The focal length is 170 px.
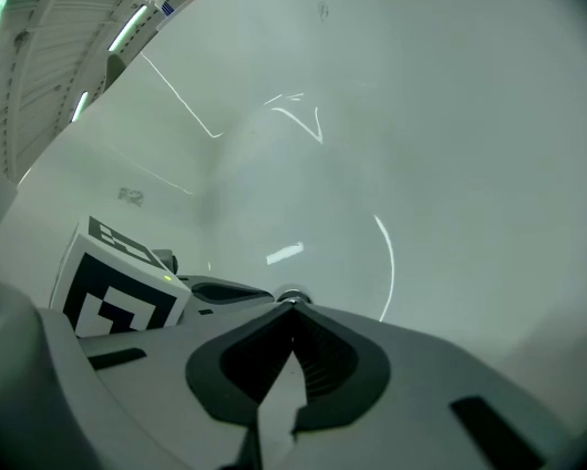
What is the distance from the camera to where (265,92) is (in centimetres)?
47.3

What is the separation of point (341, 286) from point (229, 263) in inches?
8.90

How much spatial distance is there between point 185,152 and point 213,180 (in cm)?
15.4

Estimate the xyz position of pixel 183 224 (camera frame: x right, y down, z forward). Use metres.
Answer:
(-0.265, -0.023, 0.360)

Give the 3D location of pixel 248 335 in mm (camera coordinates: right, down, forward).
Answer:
(-20, 46, 69)

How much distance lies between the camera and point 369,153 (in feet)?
0.756

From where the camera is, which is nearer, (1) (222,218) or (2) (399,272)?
(2) (399,272)

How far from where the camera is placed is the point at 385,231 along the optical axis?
20.4 centimetres

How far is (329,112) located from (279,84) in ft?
0.966

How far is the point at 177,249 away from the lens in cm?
32.4

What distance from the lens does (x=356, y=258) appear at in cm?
21.9

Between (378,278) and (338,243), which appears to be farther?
(338,243)

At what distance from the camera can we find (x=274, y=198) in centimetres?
33.0

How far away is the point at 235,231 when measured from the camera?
0.353m

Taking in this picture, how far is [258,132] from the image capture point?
0.448m

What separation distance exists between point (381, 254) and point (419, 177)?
11.6 centimetres

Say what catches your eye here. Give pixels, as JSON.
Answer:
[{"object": "stopper", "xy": [291, 298]}]

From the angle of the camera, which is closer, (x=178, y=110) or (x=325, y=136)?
(x=325, y=136)
